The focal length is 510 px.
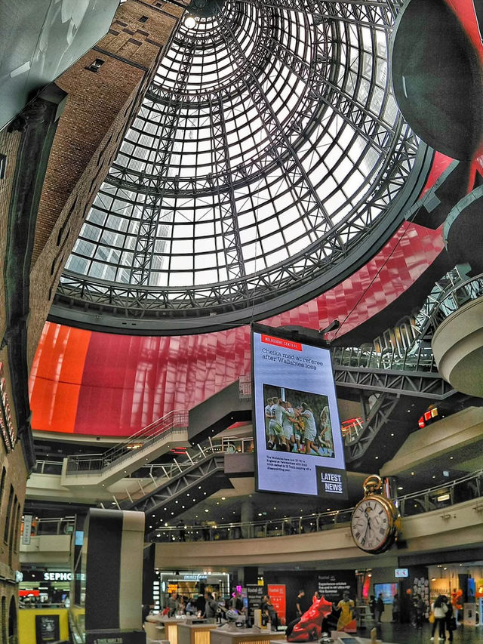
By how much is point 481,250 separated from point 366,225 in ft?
62.1

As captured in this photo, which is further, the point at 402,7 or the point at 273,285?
the point at 273,285

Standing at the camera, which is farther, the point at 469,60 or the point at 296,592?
the point at 296,592

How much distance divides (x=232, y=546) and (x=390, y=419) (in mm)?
15226

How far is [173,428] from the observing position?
119 feet

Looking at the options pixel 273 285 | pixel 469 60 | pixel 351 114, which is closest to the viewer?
pixel 469 60

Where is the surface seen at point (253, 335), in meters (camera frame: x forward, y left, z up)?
(25.34, -0.58, -0.67)

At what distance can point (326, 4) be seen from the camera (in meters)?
34.4

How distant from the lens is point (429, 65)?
1664 cm

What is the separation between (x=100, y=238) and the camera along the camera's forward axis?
4772 centimetres

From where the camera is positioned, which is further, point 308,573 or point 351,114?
point 351,114

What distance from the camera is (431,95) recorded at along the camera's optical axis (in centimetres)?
1705

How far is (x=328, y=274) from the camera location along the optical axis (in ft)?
133

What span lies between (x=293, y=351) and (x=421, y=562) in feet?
39.6

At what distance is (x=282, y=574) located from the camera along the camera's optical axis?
3262 cm

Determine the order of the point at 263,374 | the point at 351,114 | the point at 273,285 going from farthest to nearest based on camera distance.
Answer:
the point at 273,285
the point at 351,114
the point at 263,374

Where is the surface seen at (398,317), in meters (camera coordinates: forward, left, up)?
(34.00, -10.40, 0.30)

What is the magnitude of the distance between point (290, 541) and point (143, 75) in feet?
89.3

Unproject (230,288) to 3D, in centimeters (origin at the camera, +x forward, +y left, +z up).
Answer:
(4659, 99, 301)

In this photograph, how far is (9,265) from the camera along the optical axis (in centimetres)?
955

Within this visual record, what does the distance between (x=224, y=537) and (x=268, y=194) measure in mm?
29332

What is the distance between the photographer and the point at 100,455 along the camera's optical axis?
4006 cm

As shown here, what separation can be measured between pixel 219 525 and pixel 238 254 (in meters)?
23.6
